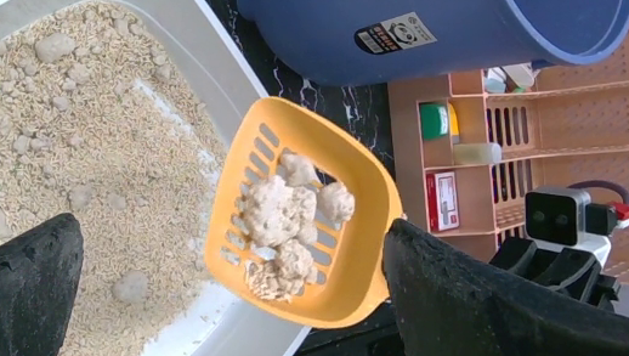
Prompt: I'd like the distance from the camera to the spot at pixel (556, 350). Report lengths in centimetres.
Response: I'd estimate 7.3 cm.

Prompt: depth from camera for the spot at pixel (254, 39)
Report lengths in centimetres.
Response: About 53.5 cm.

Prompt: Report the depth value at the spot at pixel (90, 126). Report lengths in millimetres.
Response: Close to 411 mm.

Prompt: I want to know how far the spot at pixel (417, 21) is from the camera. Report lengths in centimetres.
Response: That's 38.2 cm.

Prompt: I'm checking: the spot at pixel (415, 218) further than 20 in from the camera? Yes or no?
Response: Yes.

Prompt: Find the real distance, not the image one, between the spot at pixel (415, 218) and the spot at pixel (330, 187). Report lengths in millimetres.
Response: approx 386 mm

